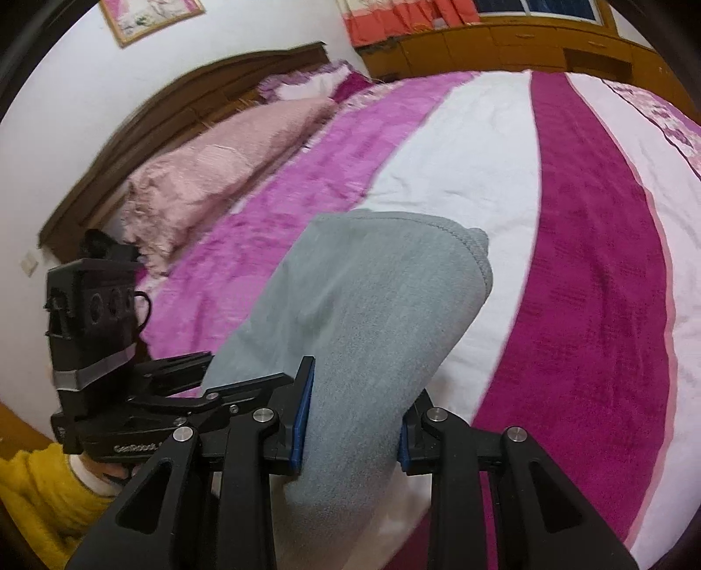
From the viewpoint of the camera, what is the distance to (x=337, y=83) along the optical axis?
132.1 centimetres

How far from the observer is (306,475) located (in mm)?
77

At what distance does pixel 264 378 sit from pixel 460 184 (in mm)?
353

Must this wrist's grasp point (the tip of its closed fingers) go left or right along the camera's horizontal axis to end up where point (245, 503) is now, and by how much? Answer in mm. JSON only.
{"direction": "left", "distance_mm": 25}

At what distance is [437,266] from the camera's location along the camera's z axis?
10.0 centimetres

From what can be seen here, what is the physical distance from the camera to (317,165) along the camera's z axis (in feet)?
2.025

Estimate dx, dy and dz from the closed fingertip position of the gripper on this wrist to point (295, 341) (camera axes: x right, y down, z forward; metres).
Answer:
(-0.032, -0.010, 0.018)

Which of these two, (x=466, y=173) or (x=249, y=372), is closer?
(x=249, y=372)

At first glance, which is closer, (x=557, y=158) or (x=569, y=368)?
(x=569, y=368)

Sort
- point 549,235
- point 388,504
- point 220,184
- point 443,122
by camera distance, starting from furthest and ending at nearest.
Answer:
point 220,184, point 443,122, point 549,235, point 388,504

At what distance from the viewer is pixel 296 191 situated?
1.870 feet

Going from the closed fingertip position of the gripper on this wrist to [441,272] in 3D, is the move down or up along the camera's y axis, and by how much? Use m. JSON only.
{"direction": "up", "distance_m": 0.044}

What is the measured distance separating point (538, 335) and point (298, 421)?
0.194m

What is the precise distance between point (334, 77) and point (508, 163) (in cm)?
158.9

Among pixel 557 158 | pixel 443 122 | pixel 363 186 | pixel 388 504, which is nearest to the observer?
pixel 388 504

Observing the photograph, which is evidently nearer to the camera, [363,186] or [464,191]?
[464,191]

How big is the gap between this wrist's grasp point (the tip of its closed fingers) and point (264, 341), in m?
0.070

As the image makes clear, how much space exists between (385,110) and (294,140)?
33.0 centimetres

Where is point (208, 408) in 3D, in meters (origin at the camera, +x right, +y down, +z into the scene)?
(-0.072, 0.058, 0.114)

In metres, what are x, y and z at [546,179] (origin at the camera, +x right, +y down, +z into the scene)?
(0.268, -0.157, 0.272)

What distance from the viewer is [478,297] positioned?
0.097 metres

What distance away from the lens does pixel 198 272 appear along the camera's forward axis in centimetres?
52.4

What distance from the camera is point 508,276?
0.223 metres

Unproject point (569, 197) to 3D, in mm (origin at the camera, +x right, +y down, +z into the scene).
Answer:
(271, -118, 234)

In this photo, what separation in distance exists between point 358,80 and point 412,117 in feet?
3.690

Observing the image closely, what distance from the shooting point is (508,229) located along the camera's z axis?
255 millimetres

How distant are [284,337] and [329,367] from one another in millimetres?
67
